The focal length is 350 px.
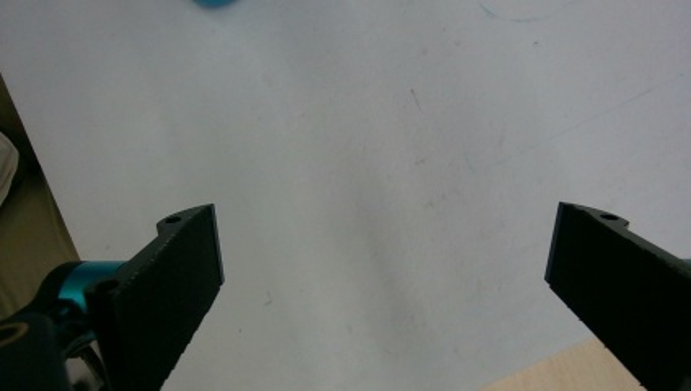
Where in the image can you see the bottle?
(212, 5)

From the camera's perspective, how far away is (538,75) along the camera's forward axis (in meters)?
0.22

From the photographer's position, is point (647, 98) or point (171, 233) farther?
point (647, 98)

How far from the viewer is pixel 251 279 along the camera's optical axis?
223 millimetres

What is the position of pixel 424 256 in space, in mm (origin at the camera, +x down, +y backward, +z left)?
(38, -222, -50)

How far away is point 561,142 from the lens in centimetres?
22.3

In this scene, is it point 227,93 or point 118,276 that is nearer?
point 118,276

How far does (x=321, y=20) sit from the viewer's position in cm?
22.5

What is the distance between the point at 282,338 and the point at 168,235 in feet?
0.54

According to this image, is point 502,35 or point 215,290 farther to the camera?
point 502,35

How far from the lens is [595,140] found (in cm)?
22.3

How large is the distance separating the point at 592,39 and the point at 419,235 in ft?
0.55

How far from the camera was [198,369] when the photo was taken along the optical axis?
22.3 cm

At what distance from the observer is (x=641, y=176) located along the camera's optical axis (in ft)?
0.73

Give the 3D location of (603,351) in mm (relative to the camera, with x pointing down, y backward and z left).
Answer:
(98, -221, -164)

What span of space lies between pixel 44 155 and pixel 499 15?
305mm

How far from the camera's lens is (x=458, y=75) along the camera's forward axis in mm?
224

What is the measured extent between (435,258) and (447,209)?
0.104 ft
